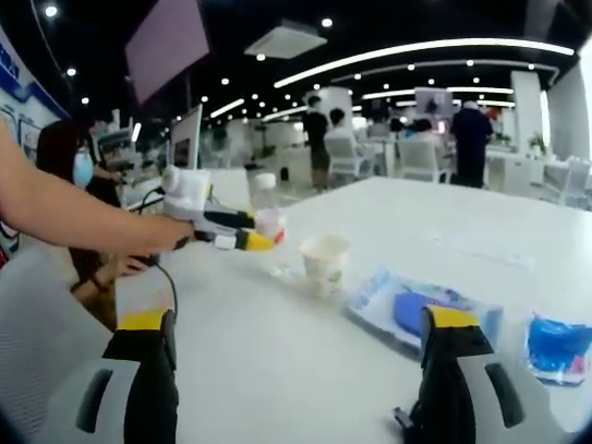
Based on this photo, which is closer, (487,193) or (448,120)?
(487,193)

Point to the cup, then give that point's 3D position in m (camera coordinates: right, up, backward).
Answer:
(326, 263), at (0.040, -0.054, -0.299)

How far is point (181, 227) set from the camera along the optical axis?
314 millimetres

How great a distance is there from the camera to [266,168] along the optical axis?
195.45 inches

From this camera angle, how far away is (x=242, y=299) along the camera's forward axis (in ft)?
1.142

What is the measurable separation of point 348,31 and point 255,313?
4017mm

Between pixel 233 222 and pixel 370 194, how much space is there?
59.8cm

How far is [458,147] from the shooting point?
6.605 ft

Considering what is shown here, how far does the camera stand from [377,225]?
1.855 ft

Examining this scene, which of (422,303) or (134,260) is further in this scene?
(134,260)

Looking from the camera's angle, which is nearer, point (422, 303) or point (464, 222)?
point (422, 303)

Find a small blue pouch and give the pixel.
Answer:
[559,344]

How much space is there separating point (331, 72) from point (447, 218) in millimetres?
5212

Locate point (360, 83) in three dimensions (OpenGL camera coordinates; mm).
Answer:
(1565, 3328, -4720)

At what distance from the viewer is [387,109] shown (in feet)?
10.088

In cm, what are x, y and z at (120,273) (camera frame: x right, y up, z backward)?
(-39.9, -12.2, -40.8)

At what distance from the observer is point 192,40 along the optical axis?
460 mm

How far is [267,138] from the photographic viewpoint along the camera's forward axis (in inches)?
188.91

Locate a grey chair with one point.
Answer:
(17, 336)

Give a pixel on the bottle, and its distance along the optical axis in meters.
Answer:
(266,214), 0.365 meters

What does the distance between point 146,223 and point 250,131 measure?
16.393 ft
